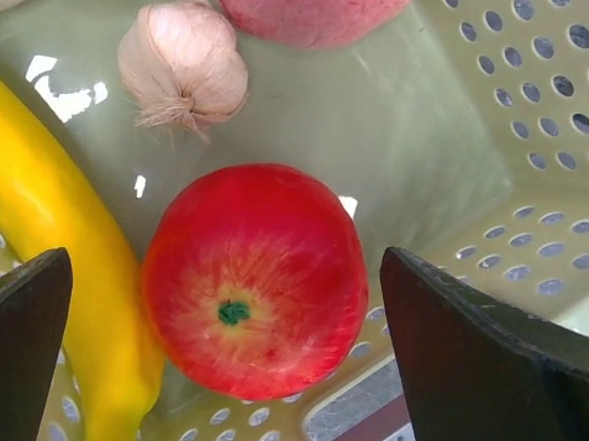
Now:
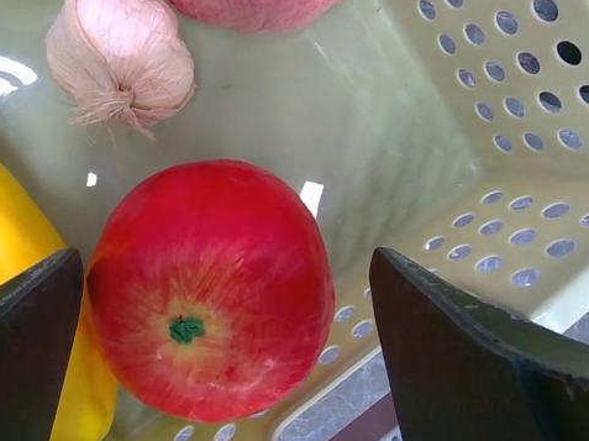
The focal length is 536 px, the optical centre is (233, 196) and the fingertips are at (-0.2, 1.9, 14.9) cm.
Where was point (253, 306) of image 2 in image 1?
[295, 295]
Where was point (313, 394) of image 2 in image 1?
[342, 385]
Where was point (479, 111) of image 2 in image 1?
[515, 129]
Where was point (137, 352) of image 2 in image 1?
[188, 331]
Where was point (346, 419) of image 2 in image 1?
[372, 408]
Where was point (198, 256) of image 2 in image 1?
[247, 247]
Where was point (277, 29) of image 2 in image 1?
[326, 45]
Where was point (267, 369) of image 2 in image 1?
[304, 354]
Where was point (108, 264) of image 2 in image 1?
[164, 251]
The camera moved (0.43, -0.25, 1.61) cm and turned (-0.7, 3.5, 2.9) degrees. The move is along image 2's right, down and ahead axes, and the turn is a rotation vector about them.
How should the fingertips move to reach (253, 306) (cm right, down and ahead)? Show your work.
Same point in image 1: (295, 295)
Lens distortion: small
Without the rotation = (295, 295) rotated by (0.7, -3.5, -2.9) degrees = (267, 285)
Disparity in y = 285 - 306 = -21 px
Pixels from centre = 285 - 196 = 89 px
Depth = (focal length × move down - pixels from centre × move ahead) / disparity = (536 × (-0.25) - 89 × 1.61) / (-21) = (-134 - 143.29) / (-21) = -277.29 / (-21) = 13.2 cm
Right of the camera = (x - centre x) × depth / focal length = (253 - 233) × 13.2 / 536 = 0.5 cm
Down from the camera = (y - centre y) × depth / focal length = (306 - 196) × 13.2 / 536 = 2.7 cm
From the fingertips = (right, down, depth) - fingertips = (0.5, 2.7, 13.2) - (-0.2, 1.9, 14.9) = (0.7, 0.8, -1.7) cm
Between the fingers? yes
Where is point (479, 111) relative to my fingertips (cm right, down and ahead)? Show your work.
Same point in image 1: (515, 129)
Lens distortion: small
Without the rotation = (515, 129) rotated by (0.7, -3.5, -2.9) degrees = (471, 111)
Disparity in x = 471 - 479 = -8 px, too small to triangulate
Depth by eye ≈ 20.3 cm
Right of the camera = (x - centre x) × depth / focal length = (479 - 233) × 20.3 / 536 = 9.3 cm
Down from the camera = (y - centre y) × depth / focal length = (111 - 196) × 20.3 / 536 = -3.2 cm
From the fingertips = (right, down, depth) - fingertips = (9.3, -3.2, 20.3) - (-0.2, 1.9, 14.9) = (9.5, -5.1, 5.4) cm
Between the fingers? no
